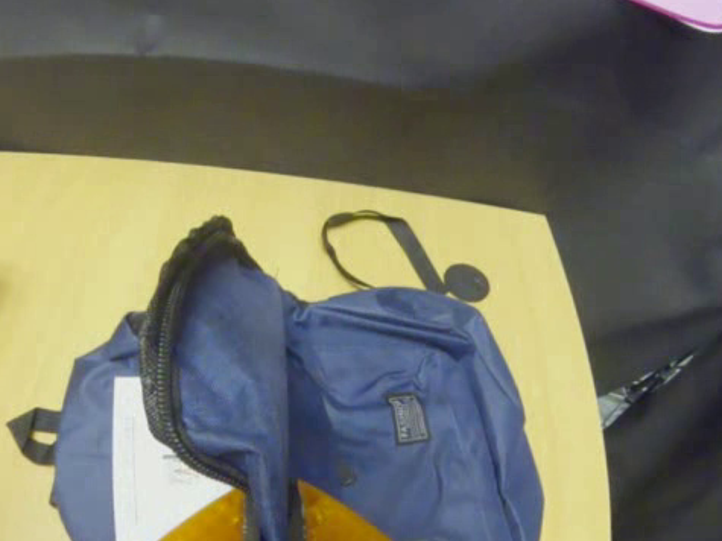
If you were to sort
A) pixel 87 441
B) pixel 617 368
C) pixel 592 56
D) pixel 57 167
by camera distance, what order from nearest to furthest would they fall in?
pixel 87 441, pixel 592 56, pixel 57 167, pixel 617 368

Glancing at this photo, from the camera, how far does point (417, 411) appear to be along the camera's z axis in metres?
0.410

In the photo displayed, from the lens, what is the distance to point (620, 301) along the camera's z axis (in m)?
0.738

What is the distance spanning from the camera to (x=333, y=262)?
56.6cm

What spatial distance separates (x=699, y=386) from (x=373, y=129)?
793 millimetres

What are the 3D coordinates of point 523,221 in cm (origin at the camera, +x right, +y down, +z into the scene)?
(23.8, -8.5, 70.2)

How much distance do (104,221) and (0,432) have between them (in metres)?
0.316

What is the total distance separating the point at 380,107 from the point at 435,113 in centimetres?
6.1

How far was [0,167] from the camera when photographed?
59.8 centimetres

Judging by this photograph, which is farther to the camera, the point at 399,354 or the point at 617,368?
the point at 617,368

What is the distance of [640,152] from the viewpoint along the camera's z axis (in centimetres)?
53.1

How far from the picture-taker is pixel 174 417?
12.7cm

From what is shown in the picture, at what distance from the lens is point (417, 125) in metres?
0.558

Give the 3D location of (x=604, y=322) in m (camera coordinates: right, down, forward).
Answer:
(0.417, 0.088, 0.777)

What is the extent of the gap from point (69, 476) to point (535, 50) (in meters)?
0.612

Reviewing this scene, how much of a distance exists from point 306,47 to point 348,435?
423mm

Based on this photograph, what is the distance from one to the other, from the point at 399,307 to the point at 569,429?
236mm

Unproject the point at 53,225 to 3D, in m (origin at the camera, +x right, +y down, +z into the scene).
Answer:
(-0.371, -0.073, 0.531)

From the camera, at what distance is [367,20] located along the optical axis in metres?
0.441

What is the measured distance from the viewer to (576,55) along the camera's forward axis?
1.454ft

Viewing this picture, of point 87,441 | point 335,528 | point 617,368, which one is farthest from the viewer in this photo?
point 617,368

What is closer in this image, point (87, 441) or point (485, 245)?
point (87, 441)
